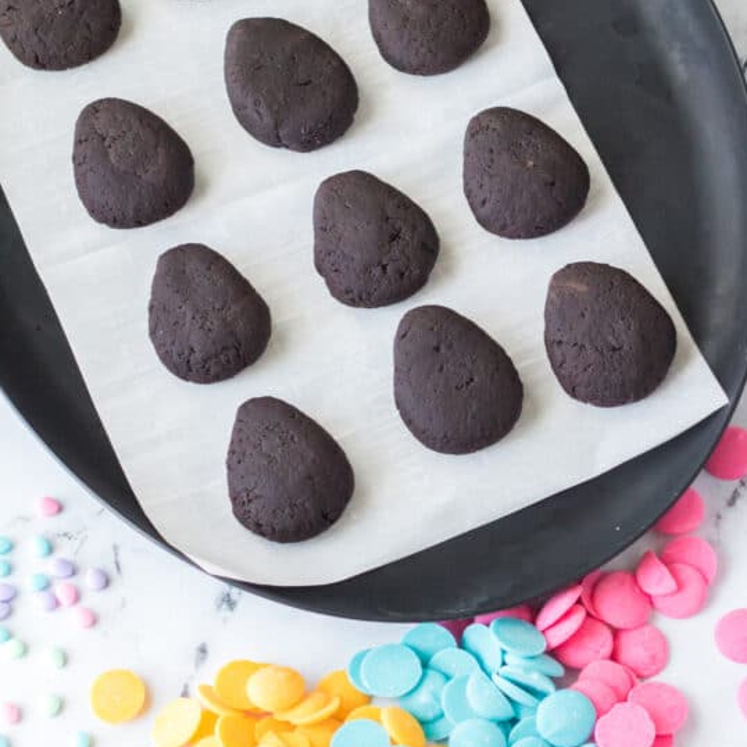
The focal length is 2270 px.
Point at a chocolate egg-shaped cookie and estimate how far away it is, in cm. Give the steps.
Pixel: (285, 472)
Edges: (252, 397), (314, 536)
Size in the image = sqrt((314 - 252)^2 + (536 - 397)^2) = 152 px
True size: about 5.2 cm
Depth = focal length * true size / size in the image = 2270 * 5.2 / 152 = 77.7 cm
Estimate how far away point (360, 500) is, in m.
0.790
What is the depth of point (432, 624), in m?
0.790
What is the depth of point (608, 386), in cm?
78.9
